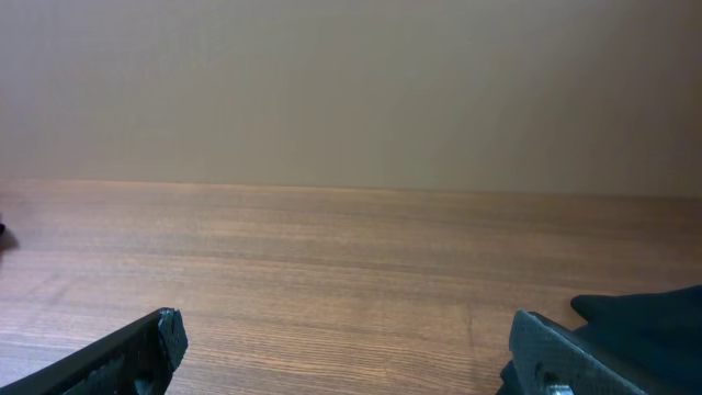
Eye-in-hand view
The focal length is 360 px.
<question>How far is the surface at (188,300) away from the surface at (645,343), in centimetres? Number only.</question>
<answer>42.3</answer>
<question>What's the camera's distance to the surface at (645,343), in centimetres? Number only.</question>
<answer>28.6</answer>
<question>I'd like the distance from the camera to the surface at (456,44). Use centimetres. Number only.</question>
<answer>50.8</answer>
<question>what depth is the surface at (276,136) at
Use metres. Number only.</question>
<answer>0.608</answer>
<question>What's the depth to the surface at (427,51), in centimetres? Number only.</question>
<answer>51.6</answer>
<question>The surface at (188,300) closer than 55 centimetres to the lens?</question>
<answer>Yep</answer>
